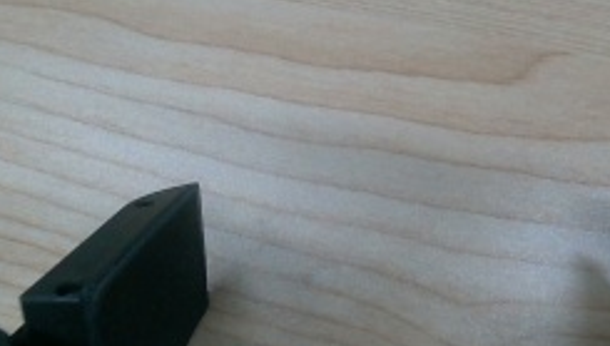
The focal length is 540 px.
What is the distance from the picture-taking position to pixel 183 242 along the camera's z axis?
0.270 ft

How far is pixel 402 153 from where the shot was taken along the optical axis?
0.12m

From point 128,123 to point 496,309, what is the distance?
0.293 ft

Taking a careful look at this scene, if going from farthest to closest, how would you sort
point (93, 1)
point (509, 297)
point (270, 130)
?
point (93, 1) > point (270, 130) > point (509, 297)

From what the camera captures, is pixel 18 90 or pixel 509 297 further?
pixel 18 90

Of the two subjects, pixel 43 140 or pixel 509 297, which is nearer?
pixel 509 297

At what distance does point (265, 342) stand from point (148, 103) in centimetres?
6.3

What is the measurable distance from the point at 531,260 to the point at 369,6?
0.07 metres

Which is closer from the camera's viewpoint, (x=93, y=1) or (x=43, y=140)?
(x=43, y=140)

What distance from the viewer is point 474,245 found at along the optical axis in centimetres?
10.5

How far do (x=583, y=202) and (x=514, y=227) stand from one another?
0.02 meters

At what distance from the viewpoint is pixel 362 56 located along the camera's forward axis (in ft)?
0.43

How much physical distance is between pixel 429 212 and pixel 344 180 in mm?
19

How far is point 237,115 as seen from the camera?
0.412 feet

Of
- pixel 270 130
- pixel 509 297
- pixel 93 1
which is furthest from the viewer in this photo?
pixel 93 1

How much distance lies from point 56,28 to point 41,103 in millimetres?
23

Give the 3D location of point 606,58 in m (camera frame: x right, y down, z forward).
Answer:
(0.072, -0.028, 0.124)

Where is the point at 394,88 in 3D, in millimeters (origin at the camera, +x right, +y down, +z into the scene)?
(21, -20, 125)

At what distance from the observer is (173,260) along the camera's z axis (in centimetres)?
8.0

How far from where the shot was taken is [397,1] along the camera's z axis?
0.14 meters

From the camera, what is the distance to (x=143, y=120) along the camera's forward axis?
0.418ft

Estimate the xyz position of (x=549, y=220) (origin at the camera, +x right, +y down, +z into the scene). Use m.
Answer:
(0.050, 0.010, 0.106)

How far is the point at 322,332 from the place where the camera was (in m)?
0.10
